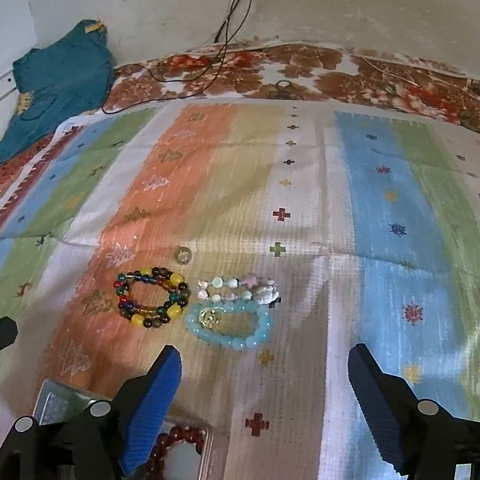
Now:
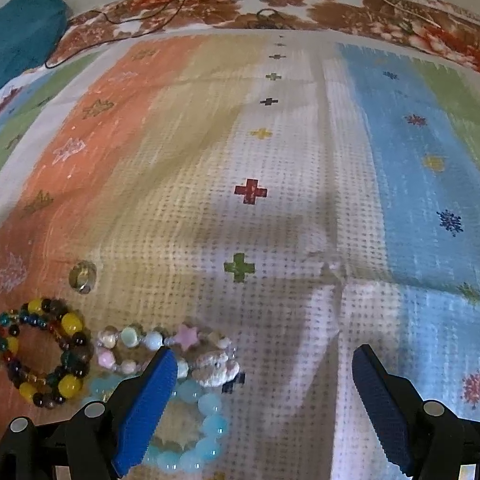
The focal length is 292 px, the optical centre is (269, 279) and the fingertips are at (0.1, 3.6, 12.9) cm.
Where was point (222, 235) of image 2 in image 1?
[268, 234]
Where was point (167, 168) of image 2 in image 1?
[231, 200]
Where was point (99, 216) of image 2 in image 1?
[191, 224]
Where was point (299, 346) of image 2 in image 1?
[308, 283]
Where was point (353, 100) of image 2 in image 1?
[342, 159]
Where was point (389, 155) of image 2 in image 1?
[361, 192]
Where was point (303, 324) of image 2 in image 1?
[310, 273]
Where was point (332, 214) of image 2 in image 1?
[325, 225]
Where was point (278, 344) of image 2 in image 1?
[297, 283]
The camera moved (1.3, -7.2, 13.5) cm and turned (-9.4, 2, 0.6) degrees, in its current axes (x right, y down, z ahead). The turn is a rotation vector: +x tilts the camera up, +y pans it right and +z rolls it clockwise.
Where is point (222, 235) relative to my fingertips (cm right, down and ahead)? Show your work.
Same point in image 1: (268, 234)
Lens distortion: small
Corrected for the turn = (268, 234) rotated by (9.4, -2, -0.6) degrees = (257, 183)
Disparity in y = 183 - 235 = -52 px
Pixels from centre = 183 - 279 = -96 px
Depth = (focal length * move down - pixels from centre * move ahead) / disparity = (292 * (-7.2) - (-96) * 13.5) / (-52) = (-2102.4 - (-1296)) / (-52) = -806.4 / (-52) = 15.5 cm
Right of the camera = (x - centre x) * depth / focal length = (222 - 269) * 15.5 / 292 = -2.5 cm
Down from the camera = (y - centre y) * depth / focal length = (235 - 279) * 15.5 / 292 = -2.3 cm
Offset = (right, down, depth) - fingertips = (-2.5, -2.3, 15.5) - (0.1, 3.6, 12.9) = (-2.6, -5.9, 2.6) cm
Would closing now pinch that exact spot? no
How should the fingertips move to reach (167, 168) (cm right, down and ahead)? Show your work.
Same point in image 1: (231, 200)
Lens distortion: too large to triangulate
Estimated depth: about 18.5 cm
Right of the camera: about -7.1 cm
Down from the camera: about -7.7 cm
Offset = (right, down, depth) - fingertips = (-7.1, -7.7, 18.5) - (0.1, 3.6, 12.9) = (-7.2, -11.3, 5.6) cm
Would closing now pinch that exact spot? no
